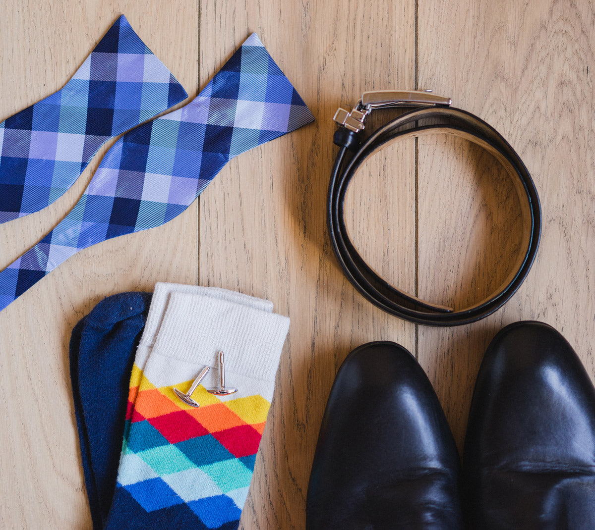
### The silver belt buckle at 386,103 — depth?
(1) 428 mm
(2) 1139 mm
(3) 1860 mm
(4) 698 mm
1

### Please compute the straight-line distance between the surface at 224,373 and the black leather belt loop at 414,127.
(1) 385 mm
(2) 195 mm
2

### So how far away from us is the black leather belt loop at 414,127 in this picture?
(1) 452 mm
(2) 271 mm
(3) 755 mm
1

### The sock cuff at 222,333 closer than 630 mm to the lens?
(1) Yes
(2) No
1

